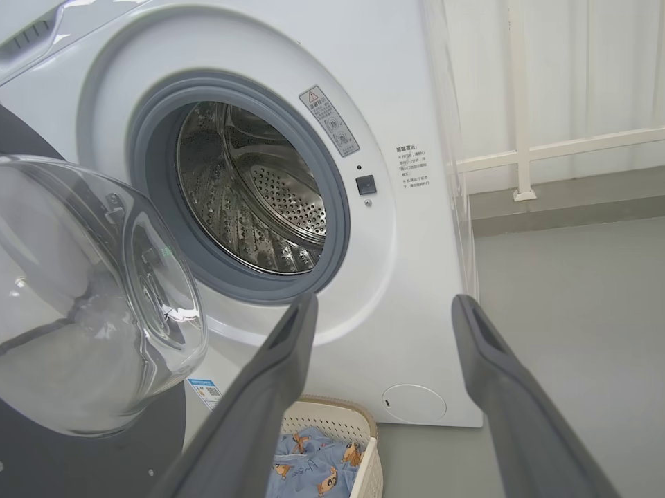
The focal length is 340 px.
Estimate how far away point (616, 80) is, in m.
0.910
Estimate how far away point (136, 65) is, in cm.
38.2
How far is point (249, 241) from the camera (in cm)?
72.6
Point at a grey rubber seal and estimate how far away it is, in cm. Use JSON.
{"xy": [194, 87], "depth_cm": 38.1}
